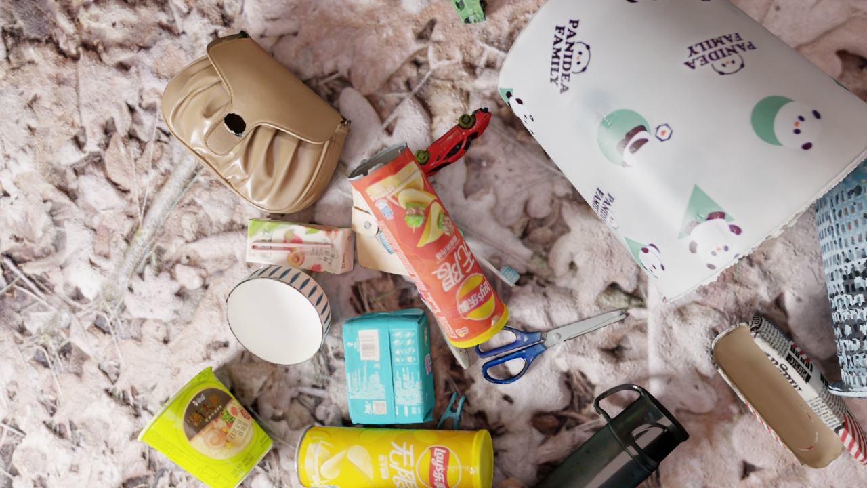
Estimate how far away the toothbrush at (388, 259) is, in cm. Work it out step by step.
Edge pixels: (352, 196), (519, 279)
Actual span across the line of sight ≈ 20.9 cm
Apparent span = √((519 - 352)² + (279 - 196)²) = 186 px
Focal length ≈ 620 px
Depth = focal length · actual span / apparent span = 620 · 20.9 / 186 = 69.7 cm
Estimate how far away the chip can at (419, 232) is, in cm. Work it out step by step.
Edge pixels: (372, 156), (486, 341)
Actual span across the line of sight ≈ 22.4 cm
Apparent span = √((486 - 372)² + (341 - 156)²) = 217 px
Depth = focal length · actual span / apparent span = 620 · 22.4 / 217 = 64.0 cm
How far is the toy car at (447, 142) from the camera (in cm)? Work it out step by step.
Edge pixels: (421, 168), (491, 113)
Actual span across the line of sight ≈ 9.7 cm
Apparent span = √((491 - 421)² + (168 - 113)²) = 89 px
Depth = focal length · actual span / apparent span = 620 · 9.7 / 89 = 67.6 cm
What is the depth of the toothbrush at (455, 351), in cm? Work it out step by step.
Edge pixels: (376, 236), (468, 366)
Actual span across the line of sight ≈ 17.7 cm
Apparent span = √((468 - 376)² + (366 - 236)²) = 159 px
Depth = focal length · actual span / apparent span = 620 · 17.7 / 159 = 69.0 cm
